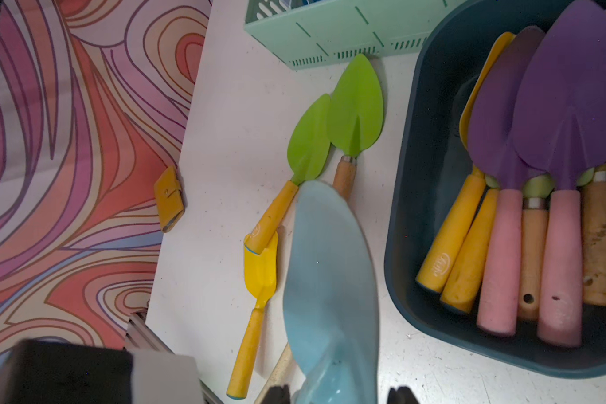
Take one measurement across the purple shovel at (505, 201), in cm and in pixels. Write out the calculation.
Actual span: about 20.0 cm
Edges: (504, 335), (507, 47)
Span in pixels = sqrt((507 - 504)^2 + (335 - 47)^2) = 288 px
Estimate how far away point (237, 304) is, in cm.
45.2
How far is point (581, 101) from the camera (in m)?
0.205
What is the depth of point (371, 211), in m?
0.341
